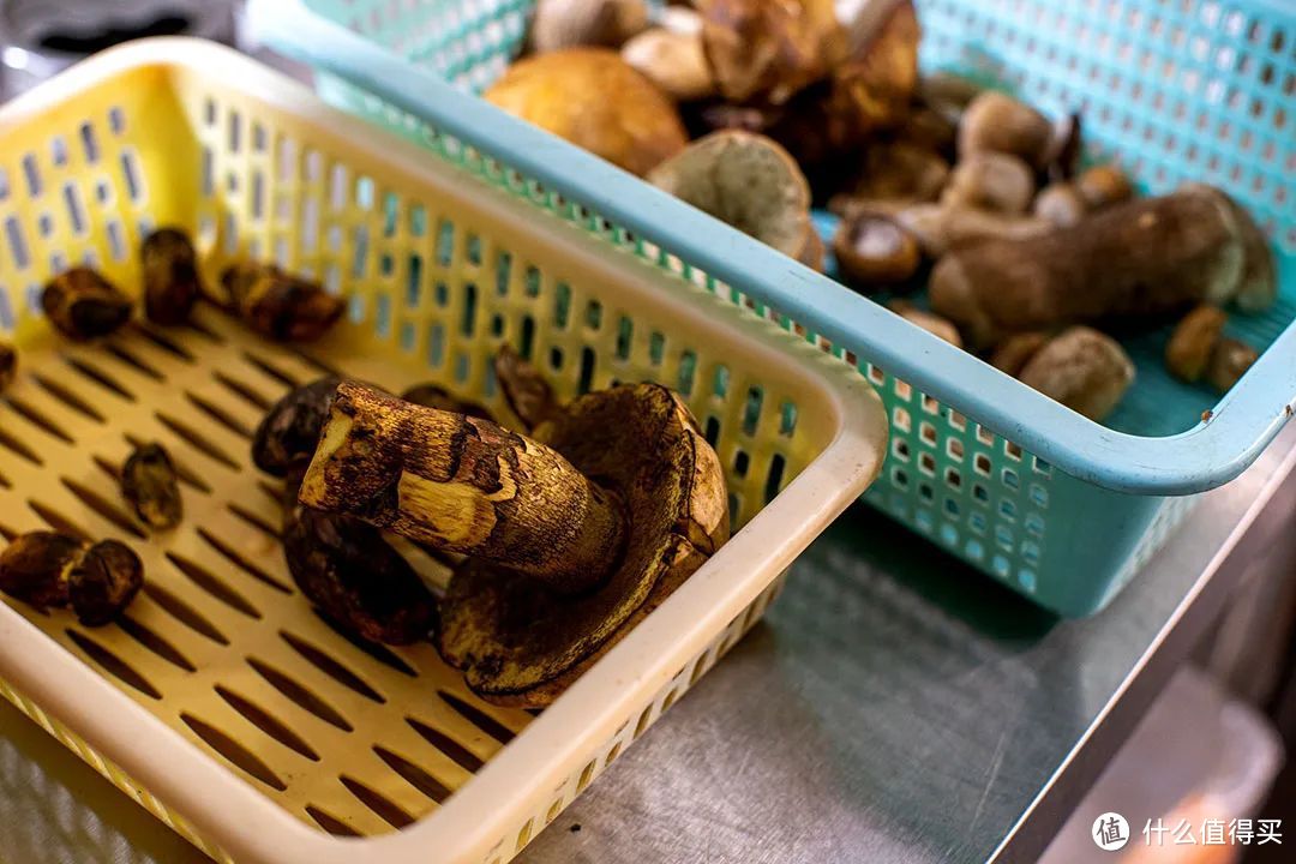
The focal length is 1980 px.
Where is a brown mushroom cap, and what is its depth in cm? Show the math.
Location: (652, 563)
Opposite edges: (481, 695), (691, 414)
Size in pixels = √((691 - 481)² + (695 - 414)²) = 351 px
Actual size ≈ 10.9 cm
Distance from the camera = focal length × actual size / size in pixels = 1980 × 10.9 / 351 = 61.5 cm
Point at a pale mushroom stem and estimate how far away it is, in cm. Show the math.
Location: (463, 489)
Opposite edges: (323, 437), (621, 545)
Size in pixels = √((621 - 323)² + (545 - 437)²) = 317 px
Actual size ≈ 9.1 cm
Distance from the camera = focal length × actual size / size in pixels = 1980 × 9.1 / 317 = 56.8 cm
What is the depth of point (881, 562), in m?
0.733
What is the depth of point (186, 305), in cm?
79.5
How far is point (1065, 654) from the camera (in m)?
0.707
